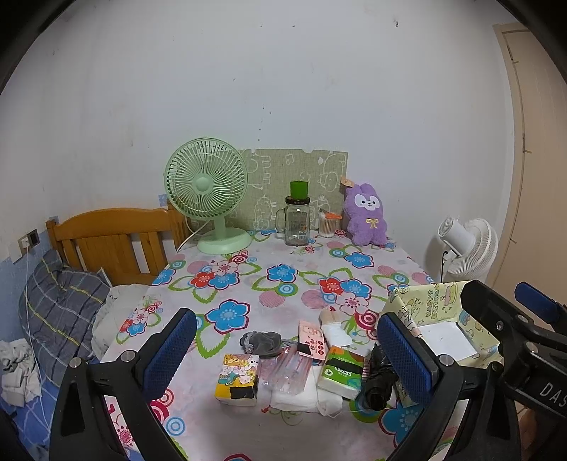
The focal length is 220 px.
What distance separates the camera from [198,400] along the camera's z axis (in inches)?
8.72

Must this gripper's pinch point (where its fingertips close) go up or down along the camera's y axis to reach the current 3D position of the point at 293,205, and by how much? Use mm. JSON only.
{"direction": "up", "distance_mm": 155}

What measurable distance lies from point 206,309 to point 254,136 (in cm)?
54.6

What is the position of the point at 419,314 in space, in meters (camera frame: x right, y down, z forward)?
(0.224, 0.111, 0.305)

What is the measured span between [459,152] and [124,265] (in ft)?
5.136

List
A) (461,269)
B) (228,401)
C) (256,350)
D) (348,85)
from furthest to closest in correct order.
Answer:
(461,269) > (348,85) > (256,350) > (228,401)

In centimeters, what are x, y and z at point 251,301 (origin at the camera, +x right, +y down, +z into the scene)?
(-6.9, 10.7, 42.2)

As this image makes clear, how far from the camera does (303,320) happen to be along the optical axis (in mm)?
374

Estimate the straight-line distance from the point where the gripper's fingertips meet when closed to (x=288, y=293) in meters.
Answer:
0.323

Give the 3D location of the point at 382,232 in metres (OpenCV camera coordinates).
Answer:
(0.310, -0.049, 0.651)

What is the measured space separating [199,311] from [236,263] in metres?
0.198

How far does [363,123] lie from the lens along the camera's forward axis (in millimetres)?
633

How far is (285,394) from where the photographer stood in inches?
8.62

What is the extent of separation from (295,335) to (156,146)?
29.46 inches

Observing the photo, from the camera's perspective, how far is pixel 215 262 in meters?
0.563

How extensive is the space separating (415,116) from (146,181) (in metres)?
1.047

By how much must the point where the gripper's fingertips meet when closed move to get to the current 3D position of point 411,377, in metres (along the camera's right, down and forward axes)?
(0.050, 0.017, -0.066)

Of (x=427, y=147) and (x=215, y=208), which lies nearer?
(x=215, y=208)

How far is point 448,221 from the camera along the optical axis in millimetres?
672

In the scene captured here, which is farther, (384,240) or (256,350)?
(384,240)

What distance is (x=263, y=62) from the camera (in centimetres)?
52.5

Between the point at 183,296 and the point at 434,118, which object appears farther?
the point at 434,118

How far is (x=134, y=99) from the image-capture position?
0.518 m

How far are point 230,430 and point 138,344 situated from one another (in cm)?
22.6

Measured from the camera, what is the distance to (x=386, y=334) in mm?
95

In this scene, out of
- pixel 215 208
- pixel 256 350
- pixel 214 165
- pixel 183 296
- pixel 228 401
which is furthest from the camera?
pixel 215 208

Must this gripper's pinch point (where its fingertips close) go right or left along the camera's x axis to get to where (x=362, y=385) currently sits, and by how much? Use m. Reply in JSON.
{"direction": "right", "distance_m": 0.093}
